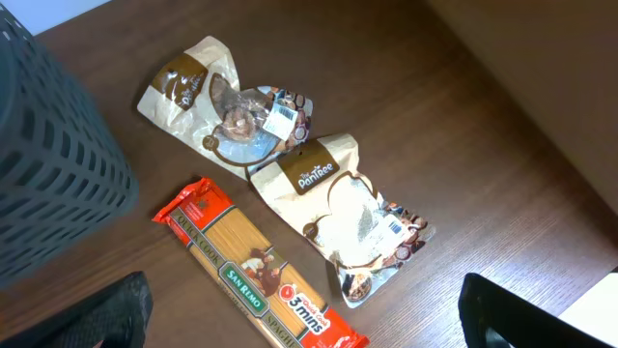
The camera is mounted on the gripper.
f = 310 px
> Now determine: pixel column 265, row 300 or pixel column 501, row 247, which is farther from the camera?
pixel column 501, row 247
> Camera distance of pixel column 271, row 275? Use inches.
15.8
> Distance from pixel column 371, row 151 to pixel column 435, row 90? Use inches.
6.2
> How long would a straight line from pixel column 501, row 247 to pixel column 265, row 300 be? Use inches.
13.6
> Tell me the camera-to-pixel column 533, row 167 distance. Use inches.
19.1
